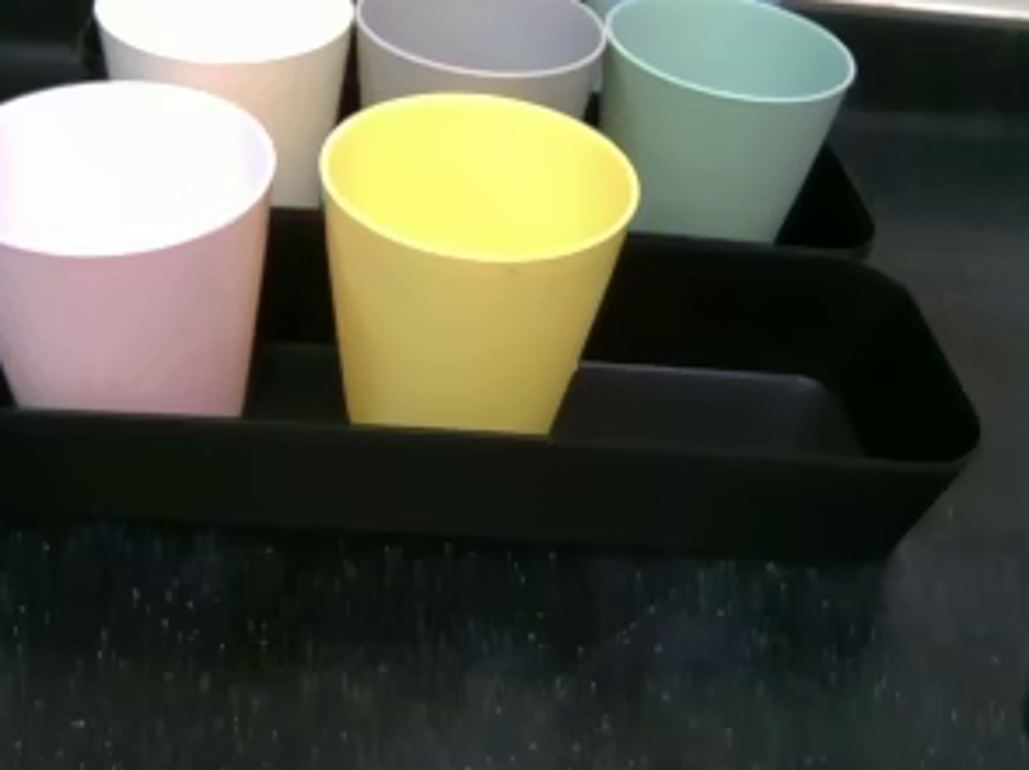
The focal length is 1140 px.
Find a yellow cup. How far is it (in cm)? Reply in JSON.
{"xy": [477, 187], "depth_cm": 30.8}
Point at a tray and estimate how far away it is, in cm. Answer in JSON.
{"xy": [750, 411], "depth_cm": 34.6}
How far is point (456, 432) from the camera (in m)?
0.266
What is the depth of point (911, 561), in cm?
30.5
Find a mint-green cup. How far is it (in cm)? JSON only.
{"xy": [680, 106], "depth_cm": 32.6}
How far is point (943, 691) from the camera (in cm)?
27.2
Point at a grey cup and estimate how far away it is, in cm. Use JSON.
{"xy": [463, 33], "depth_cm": 37.3}
